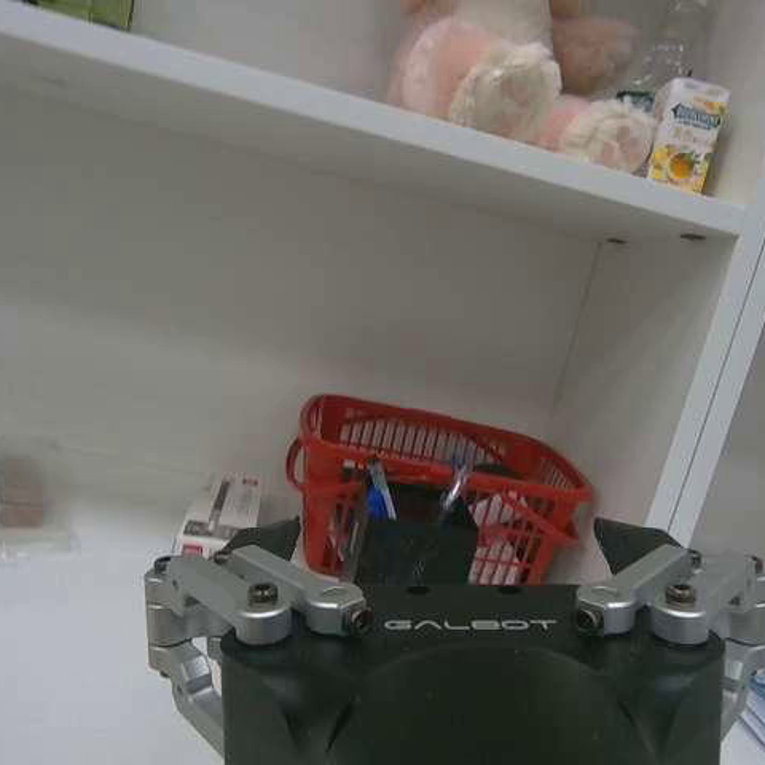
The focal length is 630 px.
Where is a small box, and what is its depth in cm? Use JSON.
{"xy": [689, 104], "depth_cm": 39.4}
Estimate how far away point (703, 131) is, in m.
0.40
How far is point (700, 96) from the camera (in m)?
0.39
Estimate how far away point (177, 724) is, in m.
0.30
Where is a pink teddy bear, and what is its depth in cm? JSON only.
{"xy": [501, 67], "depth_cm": 34.7}
